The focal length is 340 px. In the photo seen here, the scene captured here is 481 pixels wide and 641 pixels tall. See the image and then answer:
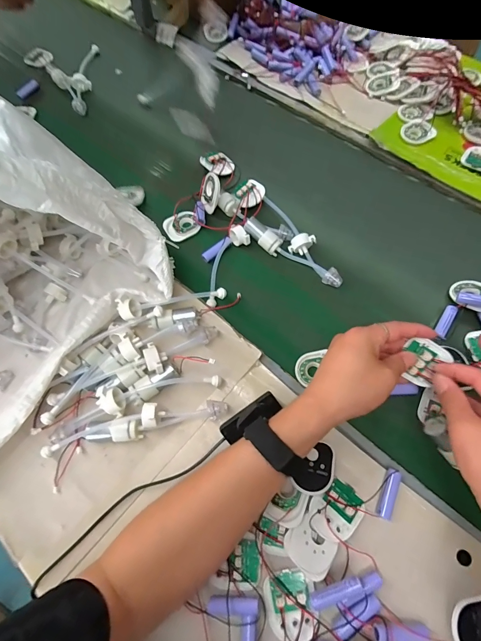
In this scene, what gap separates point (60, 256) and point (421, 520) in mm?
566

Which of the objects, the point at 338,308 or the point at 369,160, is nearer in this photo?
the point at 338,308

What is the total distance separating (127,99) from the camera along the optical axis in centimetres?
70.2

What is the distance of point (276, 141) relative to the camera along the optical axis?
589 millimetres

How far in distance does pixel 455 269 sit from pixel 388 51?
1.544ft

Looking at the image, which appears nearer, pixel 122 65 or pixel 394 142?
pixel 394 142

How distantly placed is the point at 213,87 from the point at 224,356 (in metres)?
0.475

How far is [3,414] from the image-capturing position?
1.222 feet

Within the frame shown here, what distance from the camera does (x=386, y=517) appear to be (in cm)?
34.8

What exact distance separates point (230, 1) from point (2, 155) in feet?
2.347

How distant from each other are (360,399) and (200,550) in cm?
19.0

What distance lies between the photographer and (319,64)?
0.678m

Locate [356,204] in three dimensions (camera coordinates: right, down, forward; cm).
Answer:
(22.1, -22.0, 64.7)

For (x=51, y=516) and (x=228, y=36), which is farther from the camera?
(x=228, y=36)

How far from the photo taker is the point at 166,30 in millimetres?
773

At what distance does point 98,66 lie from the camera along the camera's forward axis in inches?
29.11

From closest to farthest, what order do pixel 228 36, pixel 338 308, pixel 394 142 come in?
pixel 338 308
pixel 394 142
pixel 228 36

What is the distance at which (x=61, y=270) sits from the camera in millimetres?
483

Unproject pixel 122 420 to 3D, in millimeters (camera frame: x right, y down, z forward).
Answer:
(-135, 115, 391)

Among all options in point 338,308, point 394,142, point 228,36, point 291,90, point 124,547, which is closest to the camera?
point 124,547

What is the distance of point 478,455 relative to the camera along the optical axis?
27.8 centimetres

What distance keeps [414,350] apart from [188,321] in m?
0.261

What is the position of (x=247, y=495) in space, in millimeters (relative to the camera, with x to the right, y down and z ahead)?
(6, 153, 297)
